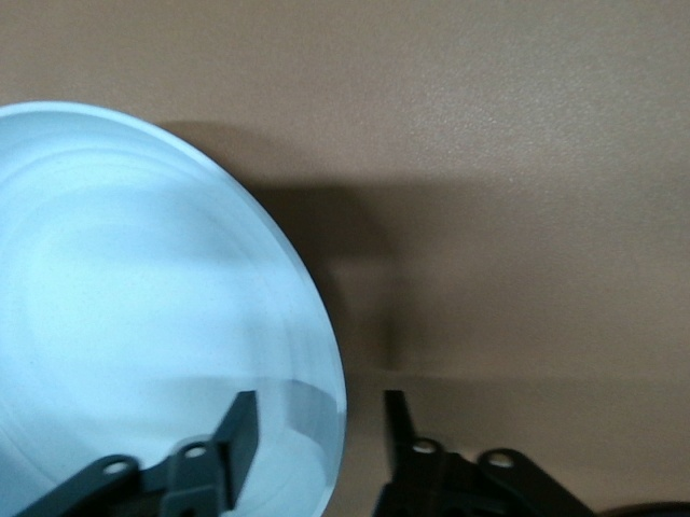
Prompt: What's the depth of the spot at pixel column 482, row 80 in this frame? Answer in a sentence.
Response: It's 14 centimeters away.

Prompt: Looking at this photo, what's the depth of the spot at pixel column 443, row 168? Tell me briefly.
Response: Approximately 15 centimeters.

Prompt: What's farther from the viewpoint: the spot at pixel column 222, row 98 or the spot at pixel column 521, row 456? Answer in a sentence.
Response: The more distant is the spot at pixel column 222, row 98.

